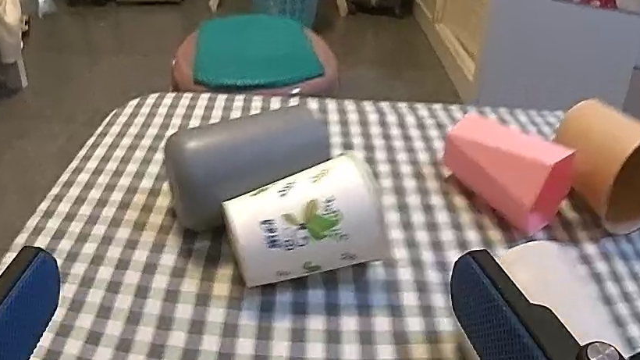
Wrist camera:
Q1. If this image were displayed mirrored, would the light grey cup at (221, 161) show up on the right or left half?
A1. Right

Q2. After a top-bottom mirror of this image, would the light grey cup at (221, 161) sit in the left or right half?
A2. Left

